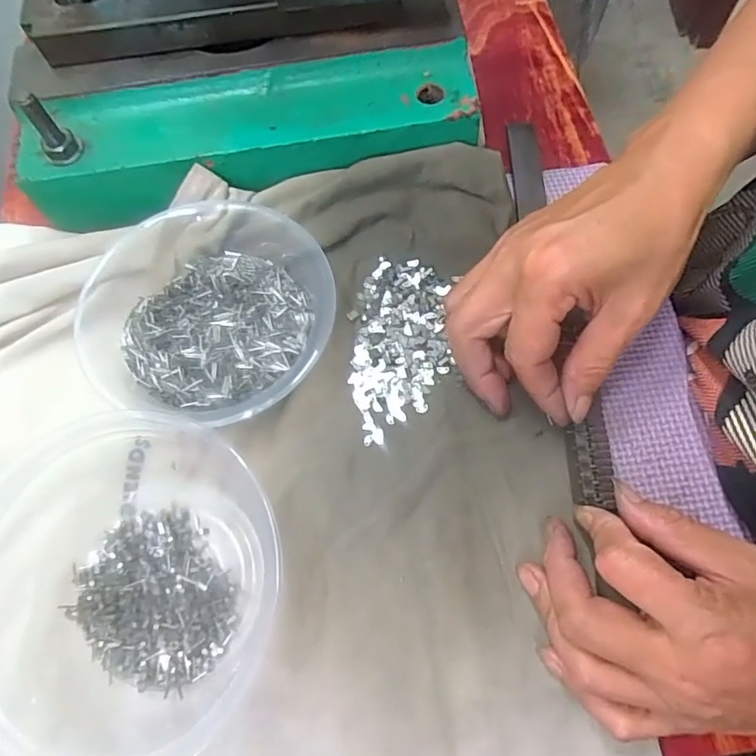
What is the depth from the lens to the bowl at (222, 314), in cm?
28.0
